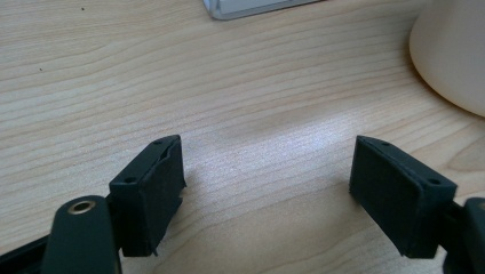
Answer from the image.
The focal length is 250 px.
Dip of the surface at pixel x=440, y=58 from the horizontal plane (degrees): 89
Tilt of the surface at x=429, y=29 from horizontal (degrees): 87
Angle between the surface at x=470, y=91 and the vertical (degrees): 6
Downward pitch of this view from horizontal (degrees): 61
